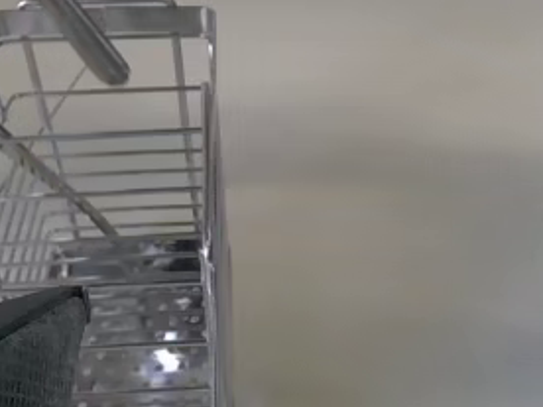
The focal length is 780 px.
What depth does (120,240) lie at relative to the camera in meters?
0.329

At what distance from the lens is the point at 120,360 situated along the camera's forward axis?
31.5 centimetres

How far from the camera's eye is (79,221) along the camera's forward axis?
0.344m

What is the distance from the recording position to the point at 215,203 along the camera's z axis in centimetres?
18.9

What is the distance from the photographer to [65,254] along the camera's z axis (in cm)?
33.1

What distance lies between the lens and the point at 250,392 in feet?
1.038

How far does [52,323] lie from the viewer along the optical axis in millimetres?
89

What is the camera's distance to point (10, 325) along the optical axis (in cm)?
8.0

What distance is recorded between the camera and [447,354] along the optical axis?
1.084 feet

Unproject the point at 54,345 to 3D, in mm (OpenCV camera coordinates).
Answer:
(-25, 16, 89)
